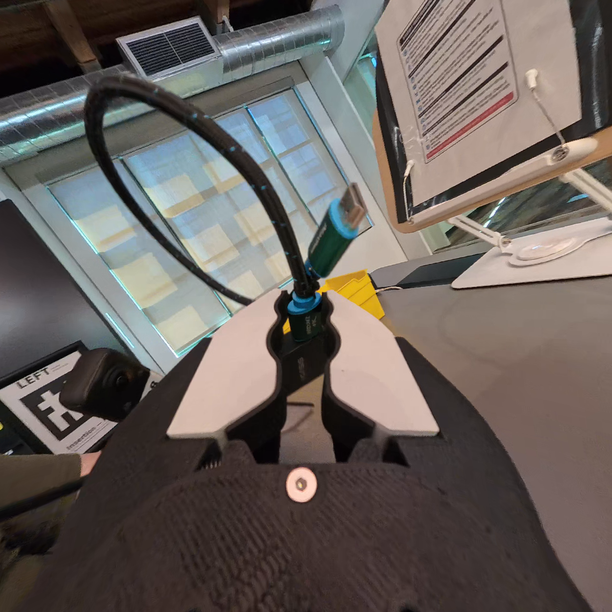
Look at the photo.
(1) Could you estimate how far the free green plug at (334, 235) is from the camera?
Solution: approx. 9.6 centimetres
(2) Am I right that the switch at (303, 364) is closer to the camera than the spot at (436, 560), or not? Write 1 for yes and 0 for no.
Solution: 0
(3) The yellow bin at (354, 291) is how far from the camera?
Solution: approx. 48.7 centimetres
(4) How far from the camera would you say the spot at (92, 250) is?
Solution: approx. 250.8 centimetres
